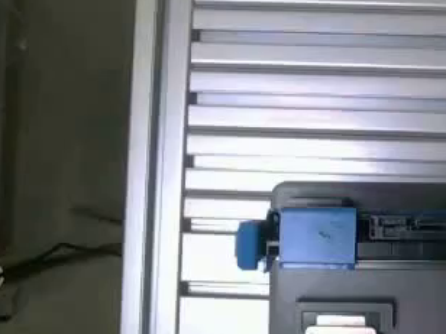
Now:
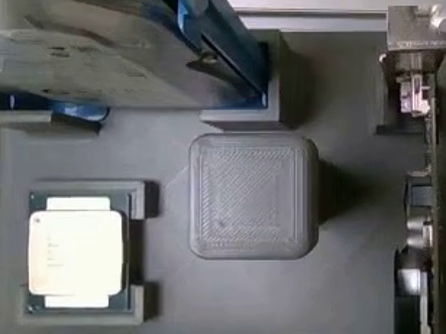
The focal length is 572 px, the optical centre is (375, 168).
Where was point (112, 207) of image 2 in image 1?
[367, 323]
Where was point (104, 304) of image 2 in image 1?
out of view
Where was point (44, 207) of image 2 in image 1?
[314, 323]
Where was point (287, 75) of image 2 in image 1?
out of view
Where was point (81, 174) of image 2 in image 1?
[334, 293]
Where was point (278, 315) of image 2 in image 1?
out of view
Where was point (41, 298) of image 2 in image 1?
out of view
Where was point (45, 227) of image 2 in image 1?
out of view
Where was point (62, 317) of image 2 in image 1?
out of view
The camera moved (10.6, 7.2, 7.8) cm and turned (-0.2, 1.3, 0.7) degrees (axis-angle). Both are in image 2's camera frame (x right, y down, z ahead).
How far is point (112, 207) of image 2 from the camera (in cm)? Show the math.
Match in image 1: (367, 323)
Lens distortion: small
With the camera's turn undone = (367, 323) rotated by (0.2, -1.3, -0.7) degrees = (356, 321)
Shift in x = 356 − 112 = 244 px
Pixels from centre = 356 − 375 = -19 px
Depth = (focal length × move right − pixels from centre × move ahead) / shift = (572 × 10.6 − (-19) × 7.8) / 244 = (6063.2 − (-148.2)) / 244 = 6211.4 / 244 = 25.5 cm
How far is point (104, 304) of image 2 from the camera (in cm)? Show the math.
Match in image 1: out of view, so can't triangulate
Depth ≈ 24.9 cm
